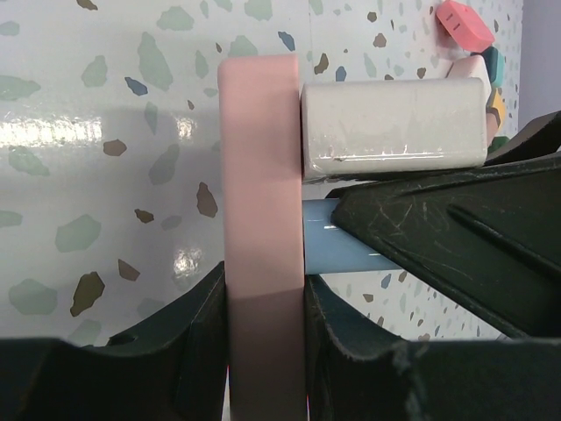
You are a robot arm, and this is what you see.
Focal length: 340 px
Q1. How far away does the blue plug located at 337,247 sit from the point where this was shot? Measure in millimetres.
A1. ~116 mm

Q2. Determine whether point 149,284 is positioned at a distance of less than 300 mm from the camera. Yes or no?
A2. Yes

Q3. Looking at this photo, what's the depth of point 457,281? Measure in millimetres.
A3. ~102 mm

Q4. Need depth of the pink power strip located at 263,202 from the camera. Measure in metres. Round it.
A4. ~0.11 m

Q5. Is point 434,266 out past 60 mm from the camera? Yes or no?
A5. Yes

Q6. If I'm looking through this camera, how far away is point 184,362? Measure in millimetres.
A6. ~72 mm

